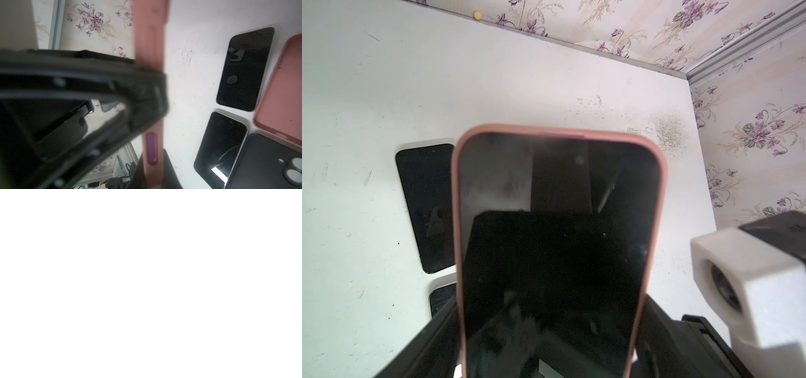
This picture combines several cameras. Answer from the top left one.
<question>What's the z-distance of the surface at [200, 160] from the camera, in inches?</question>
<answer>about 10.1 in</answer>
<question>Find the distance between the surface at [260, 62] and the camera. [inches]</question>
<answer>about 7.6 in</answer>
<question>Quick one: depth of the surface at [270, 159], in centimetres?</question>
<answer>about 16.8 cm</answer>
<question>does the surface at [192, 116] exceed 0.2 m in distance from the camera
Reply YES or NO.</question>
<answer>YES</answer>
